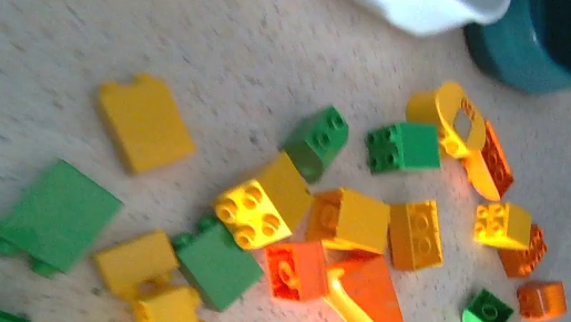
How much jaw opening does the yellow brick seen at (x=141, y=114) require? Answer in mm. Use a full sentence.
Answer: A gripper closing on the yellow brick seen at (x=141, y=114) needs an opening of about 33 mm.
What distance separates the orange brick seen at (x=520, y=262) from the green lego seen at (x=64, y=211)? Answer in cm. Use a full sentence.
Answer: A straight line from the orange brick seen at (x=520, y=262) to the green lego seen at (x=64, y=211) would be 35.6 cm long.
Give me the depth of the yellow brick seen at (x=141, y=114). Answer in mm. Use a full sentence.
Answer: From the viewpoint of this photo, the yellow brick seen at (x=141, y=114) is 199 mm away.
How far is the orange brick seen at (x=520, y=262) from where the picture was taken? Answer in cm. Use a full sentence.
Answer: The depth of the orange brick seen at (x=520, y=262) is 39.3 cm.
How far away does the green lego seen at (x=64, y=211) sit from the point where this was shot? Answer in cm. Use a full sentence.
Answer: The green lego seen at (x=64, y=211) appears at a camera distance of 17.8 cm.
